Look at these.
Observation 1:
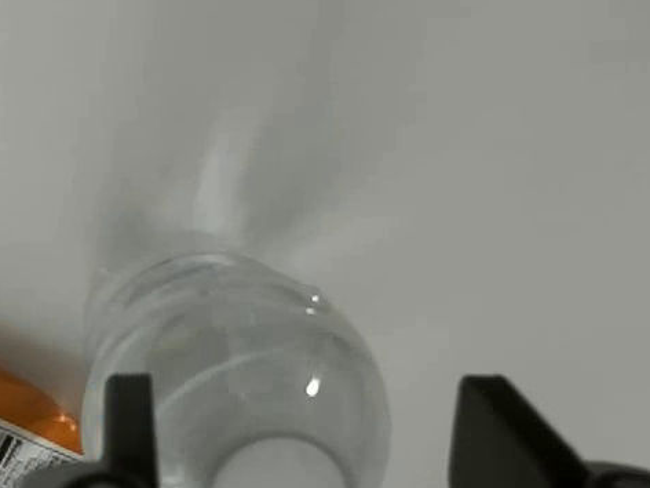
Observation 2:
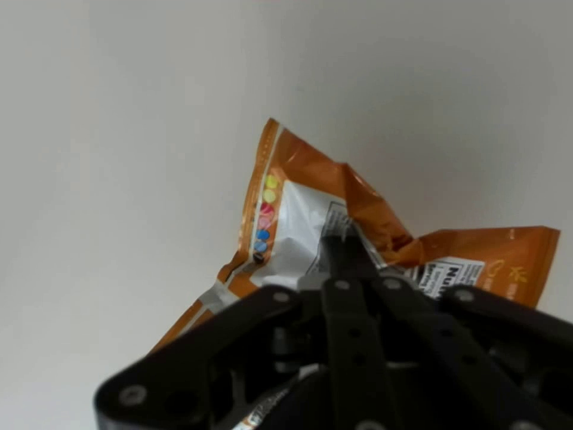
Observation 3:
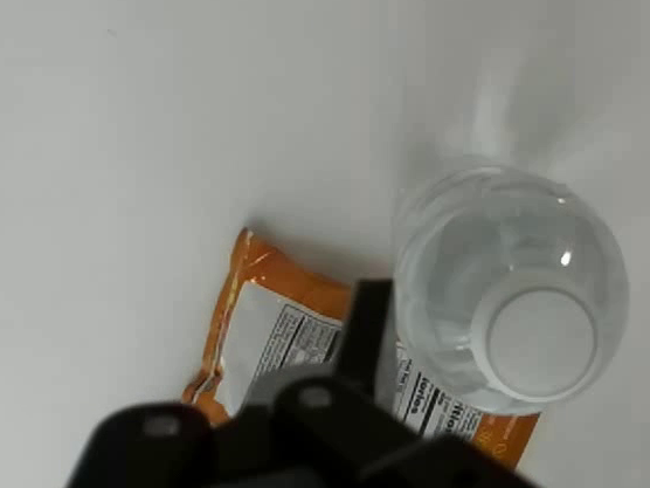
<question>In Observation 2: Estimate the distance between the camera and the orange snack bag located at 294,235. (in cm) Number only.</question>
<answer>16.8</answer>
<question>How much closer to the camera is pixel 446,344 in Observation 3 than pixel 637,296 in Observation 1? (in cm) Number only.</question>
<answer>17.5</answer>
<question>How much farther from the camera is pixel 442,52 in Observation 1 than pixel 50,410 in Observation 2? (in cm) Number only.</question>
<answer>7.4</answer>
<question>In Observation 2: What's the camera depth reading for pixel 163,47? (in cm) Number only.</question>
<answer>25.8</answer>
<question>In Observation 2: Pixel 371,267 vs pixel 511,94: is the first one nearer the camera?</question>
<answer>yes</answer>
